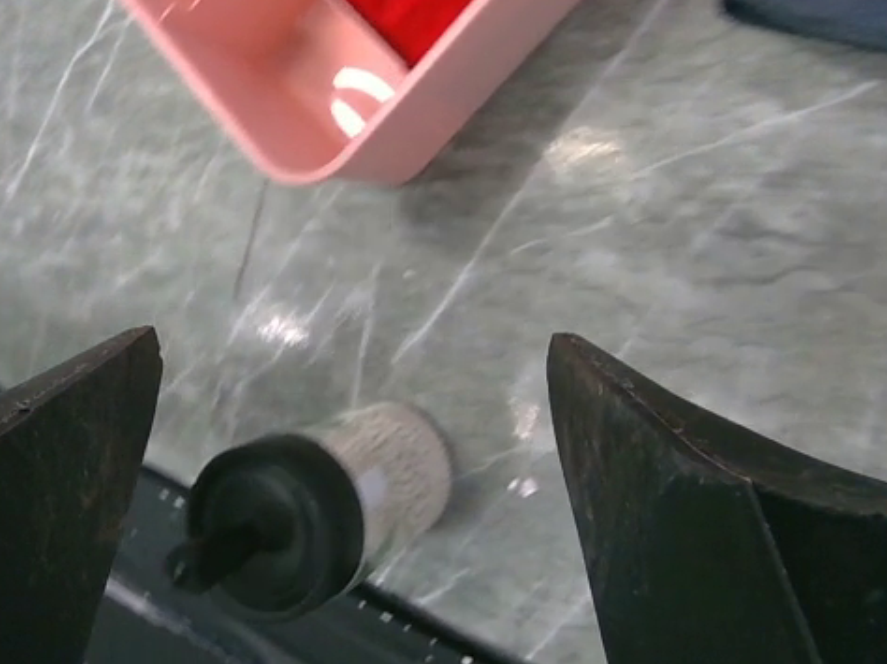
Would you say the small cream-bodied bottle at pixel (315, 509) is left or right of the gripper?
Left.
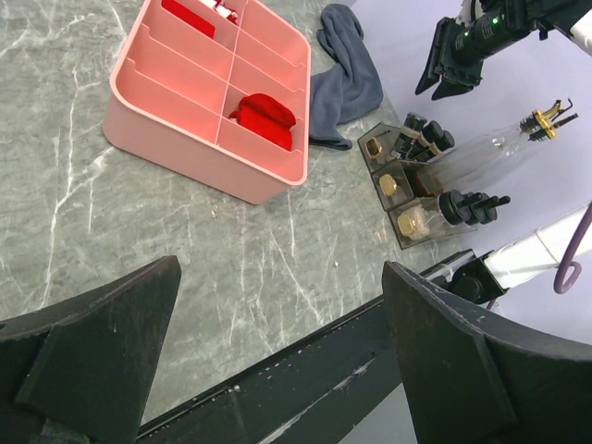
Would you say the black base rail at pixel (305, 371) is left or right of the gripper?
Right.
